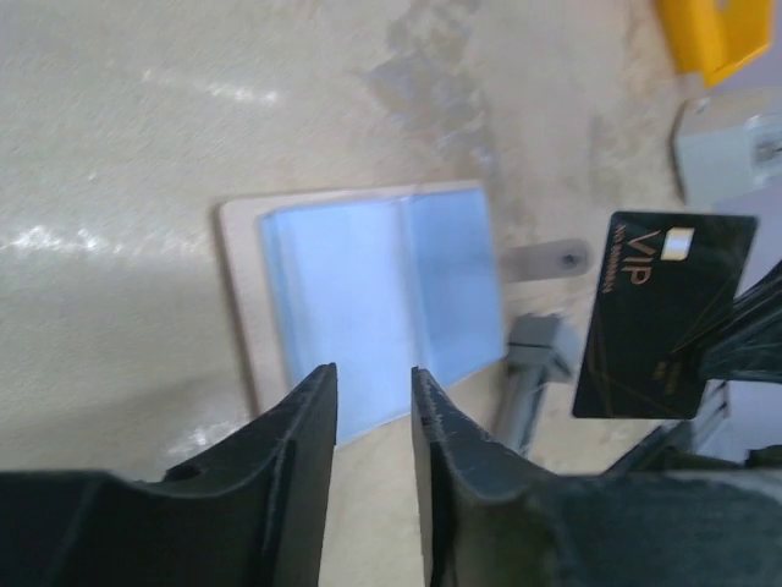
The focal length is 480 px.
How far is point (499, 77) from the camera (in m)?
0.29
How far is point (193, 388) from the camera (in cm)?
15.9
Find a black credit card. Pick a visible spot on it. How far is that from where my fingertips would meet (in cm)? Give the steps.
Where the fingertips would meet: pixel (372, 376), depth ≈ 14.8 cm
Black credit card: pixel (672, 269), depth ≈ 17.0 cm
Ahead = object depth − fingertip depth = 17.0 − 14.8 = 2.2 cm
Right of the fingertips ≈ 10.7 cm
Down from the fingertips ≈ -3.4 cm
Total distance = √(ahead² + right² + down²) = √(2.2² + 10.7² + (-3.4)²) = 11.4 cm
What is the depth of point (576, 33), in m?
0.36
